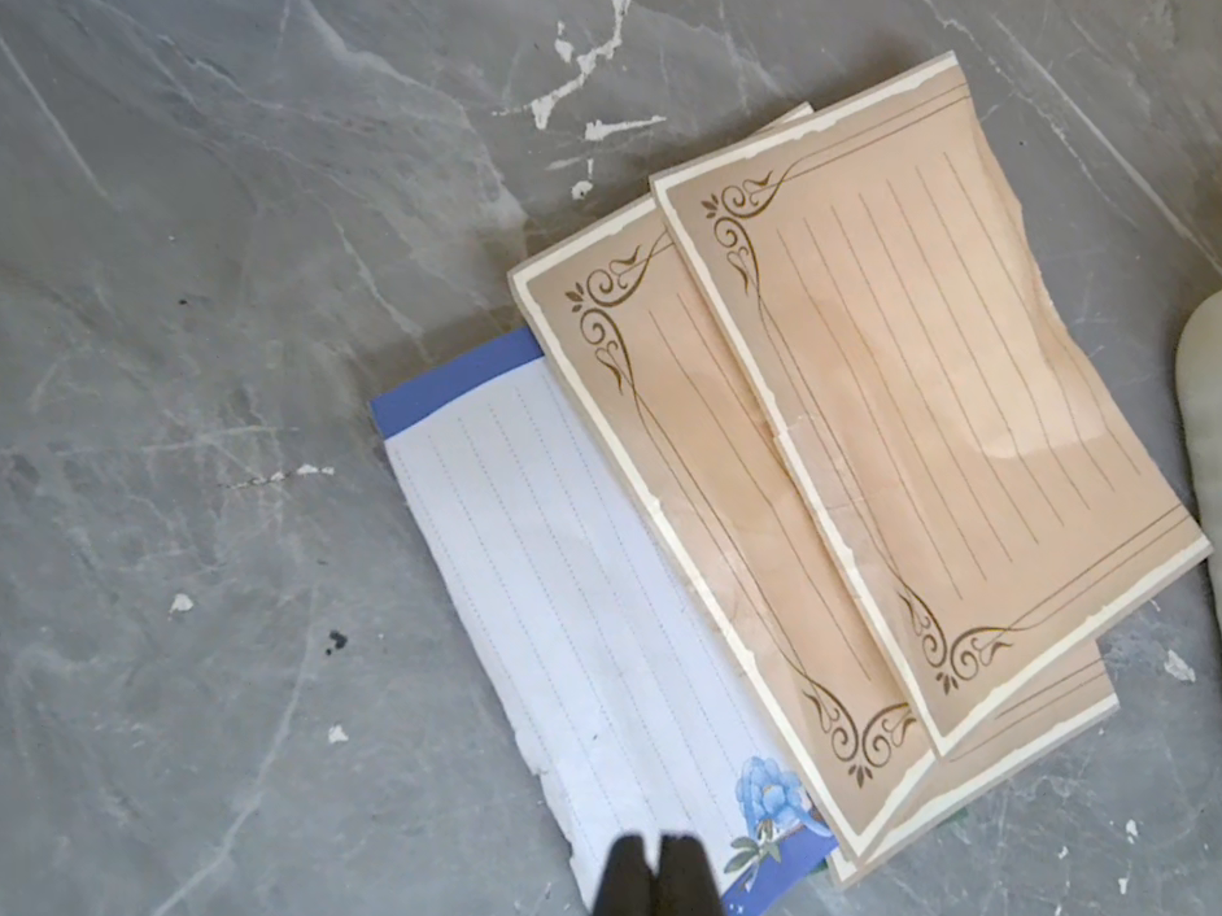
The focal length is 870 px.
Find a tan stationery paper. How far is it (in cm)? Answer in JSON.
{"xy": [1002, 522], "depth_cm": 28.5}
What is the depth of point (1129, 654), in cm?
31.3
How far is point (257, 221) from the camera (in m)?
0.238
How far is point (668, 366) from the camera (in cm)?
25.8
